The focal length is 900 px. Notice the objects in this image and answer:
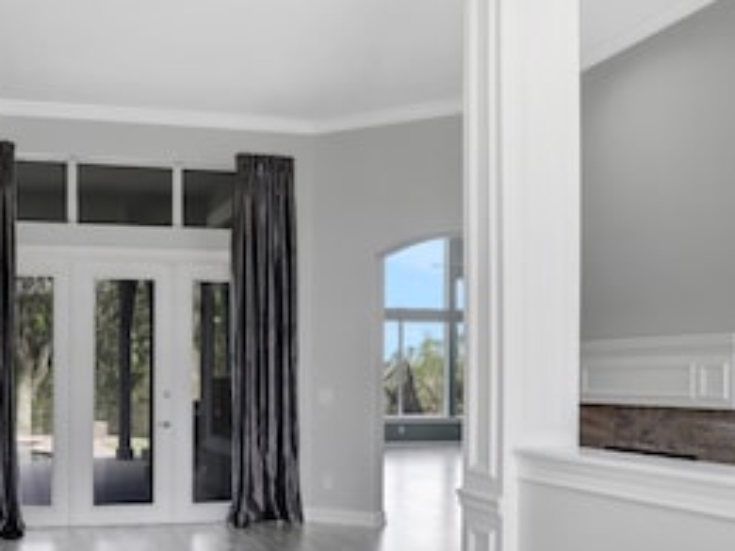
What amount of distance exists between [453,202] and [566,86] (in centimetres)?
420

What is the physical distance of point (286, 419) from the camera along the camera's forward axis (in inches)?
273

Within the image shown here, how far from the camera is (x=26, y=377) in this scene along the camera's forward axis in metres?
6.52

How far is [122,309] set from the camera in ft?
22.6

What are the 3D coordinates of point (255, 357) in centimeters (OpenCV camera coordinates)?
(-88, 65, 691)

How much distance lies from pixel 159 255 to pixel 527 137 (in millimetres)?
4549

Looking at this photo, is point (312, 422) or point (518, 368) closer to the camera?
point (518, 368)

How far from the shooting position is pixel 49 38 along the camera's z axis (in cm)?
553

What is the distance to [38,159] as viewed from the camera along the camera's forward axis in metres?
6.82

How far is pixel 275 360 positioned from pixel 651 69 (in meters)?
3.21

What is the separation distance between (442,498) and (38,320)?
14.0ft

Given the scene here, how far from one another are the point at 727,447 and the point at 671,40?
235 cm

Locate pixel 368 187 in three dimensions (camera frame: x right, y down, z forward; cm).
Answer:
(-3, -67, 737)

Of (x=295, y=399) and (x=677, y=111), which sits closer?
(x=677, y=111)

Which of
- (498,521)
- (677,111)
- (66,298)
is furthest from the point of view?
(66,298)

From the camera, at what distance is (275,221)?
7.12 meters

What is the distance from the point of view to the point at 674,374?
5.23 m

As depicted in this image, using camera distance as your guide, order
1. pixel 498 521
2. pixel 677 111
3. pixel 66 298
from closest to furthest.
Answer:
pixel 498 521, pixel 677 111, pixel 66 298

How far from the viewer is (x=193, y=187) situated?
724 cm

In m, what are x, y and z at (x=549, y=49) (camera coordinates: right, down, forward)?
(0.54, -0.68, 3.02)

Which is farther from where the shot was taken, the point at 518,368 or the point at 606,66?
the point at 606,66

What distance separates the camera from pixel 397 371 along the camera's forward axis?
15952mm

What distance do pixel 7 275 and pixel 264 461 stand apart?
2407mm
